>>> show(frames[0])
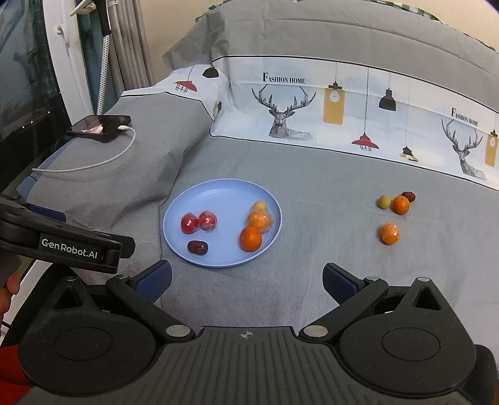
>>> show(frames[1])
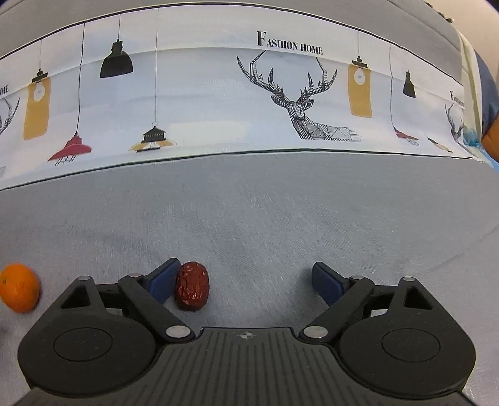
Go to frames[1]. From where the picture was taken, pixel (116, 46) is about 26.4 centimeters away.
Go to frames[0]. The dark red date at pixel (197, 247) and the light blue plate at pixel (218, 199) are 12.3 centimeters apart.
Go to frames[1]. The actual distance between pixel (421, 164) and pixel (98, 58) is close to 57.5 centimeters.
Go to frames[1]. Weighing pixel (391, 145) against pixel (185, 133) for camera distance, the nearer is pixel (185, 133).
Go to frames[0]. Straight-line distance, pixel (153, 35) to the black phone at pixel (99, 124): 81.4 centimeters.
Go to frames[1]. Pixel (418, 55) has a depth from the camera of 37.9 centimeters.
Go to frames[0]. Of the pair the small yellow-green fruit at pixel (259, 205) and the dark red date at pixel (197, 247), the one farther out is the small yellow-green fruit.
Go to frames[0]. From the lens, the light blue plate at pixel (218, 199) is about 44.2 centimeters away.
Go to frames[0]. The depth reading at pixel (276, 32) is 54.8 centimeters.
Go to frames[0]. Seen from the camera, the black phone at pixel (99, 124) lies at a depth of 37.1 centimeters.
